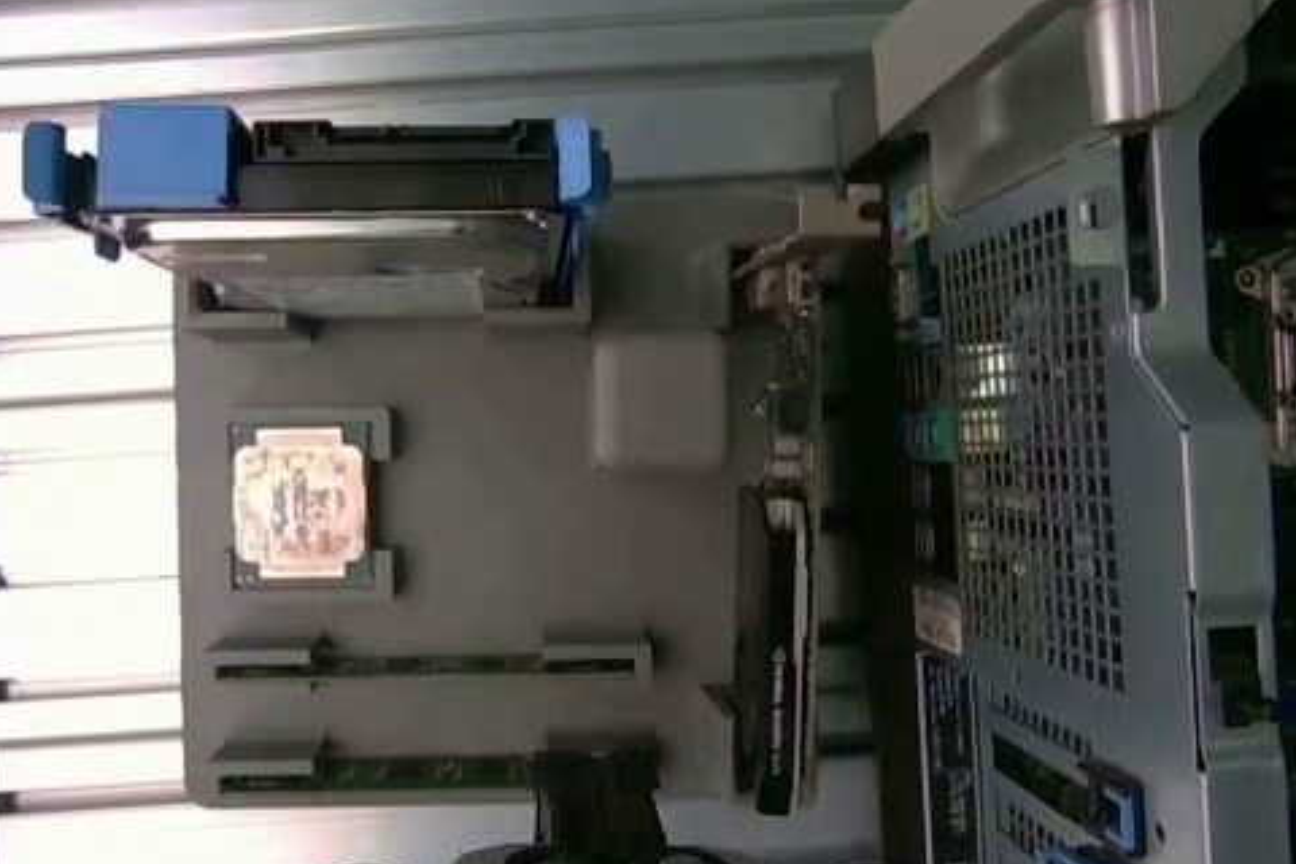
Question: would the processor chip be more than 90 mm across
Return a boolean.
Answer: False

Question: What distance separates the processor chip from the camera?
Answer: Roughly 351 mm

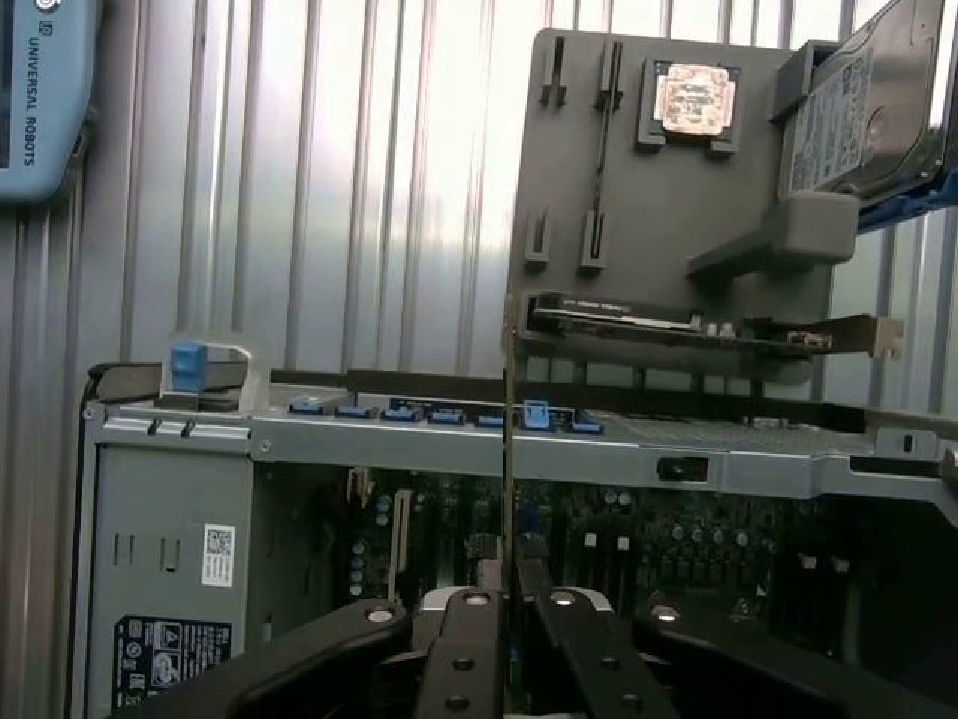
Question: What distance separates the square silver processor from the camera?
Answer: Roughly 374 mm

